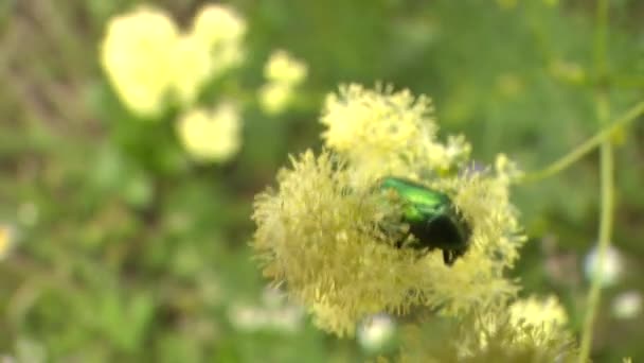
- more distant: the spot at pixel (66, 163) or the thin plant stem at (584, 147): spot at pixel (66, 163)
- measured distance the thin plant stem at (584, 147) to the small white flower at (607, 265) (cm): 18.9
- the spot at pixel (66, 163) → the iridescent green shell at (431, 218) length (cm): 37.4
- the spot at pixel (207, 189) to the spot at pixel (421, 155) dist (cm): 30.2
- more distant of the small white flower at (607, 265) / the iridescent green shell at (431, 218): small white flower
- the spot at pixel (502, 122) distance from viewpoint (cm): 44.9
